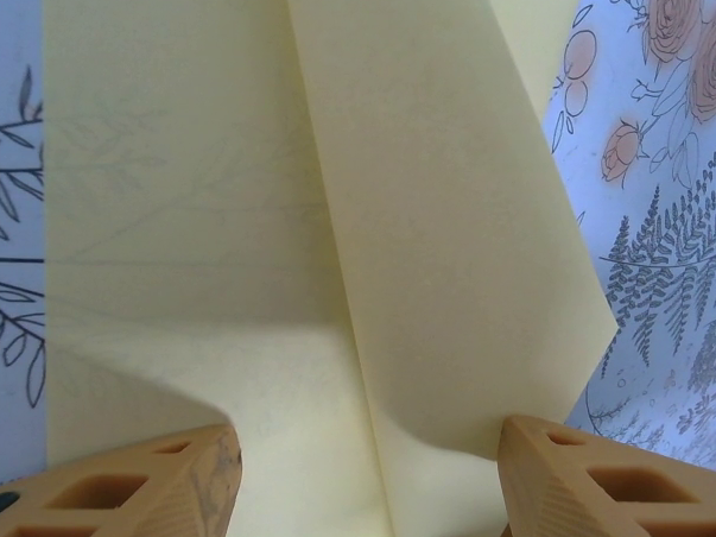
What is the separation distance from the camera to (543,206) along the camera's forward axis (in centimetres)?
9.5

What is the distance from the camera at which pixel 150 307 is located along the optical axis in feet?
0.24

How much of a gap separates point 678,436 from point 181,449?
32.0 centimetres

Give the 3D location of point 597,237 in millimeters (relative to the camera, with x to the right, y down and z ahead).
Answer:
(76, -10, 147)

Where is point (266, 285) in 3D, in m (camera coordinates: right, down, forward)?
(-0.017, 0.003, 0.085)

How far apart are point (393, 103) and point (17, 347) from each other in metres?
0.07

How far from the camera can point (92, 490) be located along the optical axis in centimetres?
7.1

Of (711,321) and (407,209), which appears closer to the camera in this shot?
(407,209)

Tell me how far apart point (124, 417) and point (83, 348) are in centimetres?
1.5

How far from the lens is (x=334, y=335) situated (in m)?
0.10

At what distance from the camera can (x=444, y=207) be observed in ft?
0.29

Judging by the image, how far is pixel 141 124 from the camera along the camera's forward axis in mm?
65

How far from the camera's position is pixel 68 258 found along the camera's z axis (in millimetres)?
65

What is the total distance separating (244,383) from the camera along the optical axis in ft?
0.29

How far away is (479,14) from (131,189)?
0.222 feet

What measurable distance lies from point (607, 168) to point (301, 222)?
0.10 meters

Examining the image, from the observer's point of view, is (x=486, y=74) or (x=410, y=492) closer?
(x=486, y=74)

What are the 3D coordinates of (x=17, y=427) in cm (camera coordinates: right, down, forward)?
(-5.1, 2.4, 6.9)

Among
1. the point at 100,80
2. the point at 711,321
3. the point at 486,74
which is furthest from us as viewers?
the point at 711,321

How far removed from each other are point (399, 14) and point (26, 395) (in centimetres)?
8.3

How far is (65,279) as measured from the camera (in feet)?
0.22

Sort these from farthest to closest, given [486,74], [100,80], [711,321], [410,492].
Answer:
[711,321]
[410,492]
[486,74]
[100,80]

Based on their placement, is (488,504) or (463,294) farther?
(488,504)
